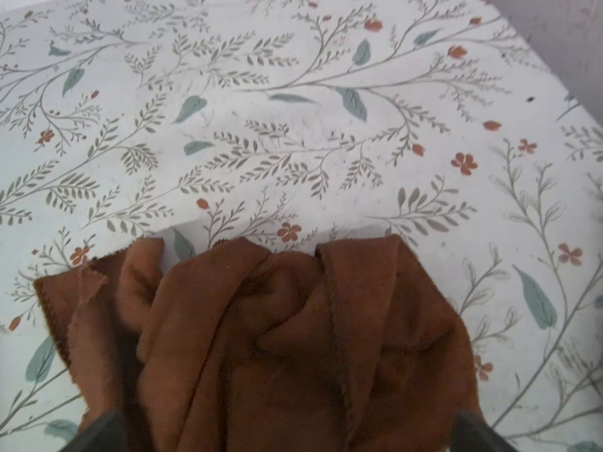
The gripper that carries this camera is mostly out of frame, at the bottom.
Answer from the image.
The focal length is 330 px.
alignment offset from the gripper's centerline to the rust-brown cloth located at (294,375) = right 0.2 centimetres, then down 3.3 centimetres
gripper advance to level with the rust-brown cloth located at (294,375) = 5.0 centimetres
